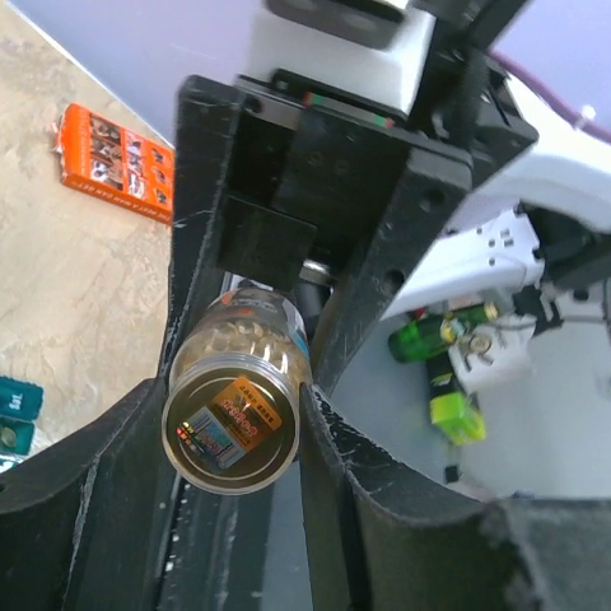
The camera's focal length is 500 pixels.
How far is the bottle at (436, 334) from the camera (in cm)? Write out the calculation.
Actual span ≈ 18.7 cm
Edge pixels: (391, 349), (498, 314)
Apparent span = √((498 - 391)² + (349 - 314)²) = 113 px
Depth = focal length × actual span / apparent span = 500 × 18.7 / 113 = 82.7 cm
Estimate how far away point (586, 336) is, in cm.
223.9
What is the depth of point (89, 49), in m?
0.644
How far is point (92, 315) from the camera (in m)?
0.482
